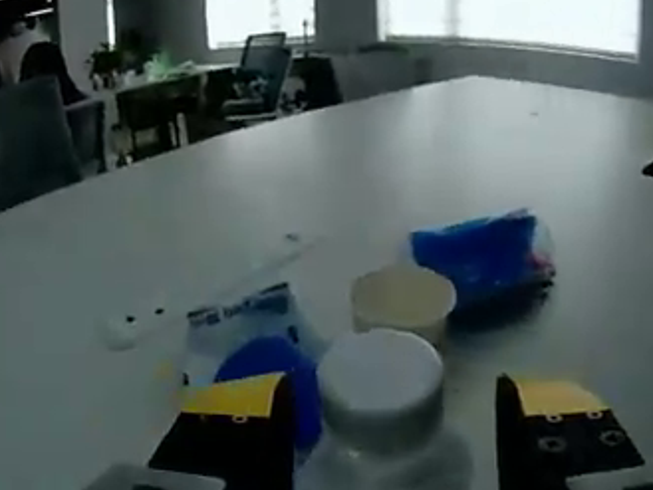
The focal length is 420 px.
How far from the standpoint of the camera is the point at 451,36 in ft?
7.270

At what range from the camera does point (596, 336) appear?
31.5 cm

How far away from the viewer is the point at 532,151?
72.0 cm

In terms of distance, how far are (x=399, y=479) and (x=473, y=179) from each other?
1.963ft

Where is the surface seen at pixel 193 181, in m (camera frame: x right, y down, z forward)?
(-0.257, -0.112, 0.775)

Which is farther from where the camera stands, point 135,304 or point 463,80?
point 463,80

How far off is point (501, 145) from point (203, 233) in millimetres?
575

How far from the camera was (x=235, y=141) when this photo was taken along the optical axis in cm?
98.9

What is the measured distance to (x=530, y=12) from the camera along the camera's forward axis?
1782mm

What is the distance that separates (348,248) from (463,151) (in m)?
0.386

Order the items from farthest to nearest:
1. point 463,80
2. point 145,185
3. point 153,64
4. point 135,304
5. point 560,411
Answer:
point 153,64 > point 463,80 > point 145,185 > point 135,304 > point 560,411

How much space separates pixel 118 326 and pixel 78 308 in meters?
0.082

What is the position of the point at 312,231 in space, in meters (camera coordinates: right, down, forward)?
(-0.018, -0.018, 0.558)

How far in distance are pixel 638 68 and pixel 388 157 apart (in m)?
1.628

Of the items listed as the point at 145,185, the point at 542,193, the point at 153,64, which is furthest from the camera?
the point at 153,64

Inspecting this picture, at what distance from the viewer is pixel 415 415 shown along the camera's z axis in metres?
0.093

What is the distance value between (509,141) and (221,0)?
4.081 m

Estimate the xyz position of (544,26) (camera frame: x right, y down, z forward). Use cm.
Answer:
(110.4, -112.4, 176.0)

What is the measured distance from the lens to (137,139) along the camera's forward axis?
9.803ft

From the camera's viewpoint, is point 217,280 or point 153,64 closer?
point 217,280

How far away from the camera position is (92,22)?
4153 millimetres

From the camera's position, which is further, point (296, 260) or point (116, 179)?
point (116, 179)

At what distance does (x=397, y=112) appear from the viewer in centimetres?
107.9
